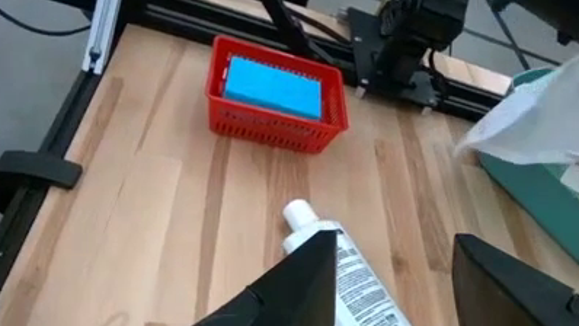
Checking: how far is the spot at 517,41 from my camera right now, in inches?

It's about 132.4 in away.

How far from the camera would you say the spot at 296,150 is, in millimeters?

Roughly 547 mm.

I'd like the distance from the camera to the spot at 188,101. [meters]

0.551 m, roughly.

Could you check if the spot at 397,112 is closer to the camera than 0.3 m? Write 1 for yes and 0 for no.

0

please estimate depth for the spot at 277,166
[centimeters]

Roughly 52.3 cm.

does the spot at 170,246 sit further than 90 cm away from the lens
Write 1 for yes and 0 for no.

0

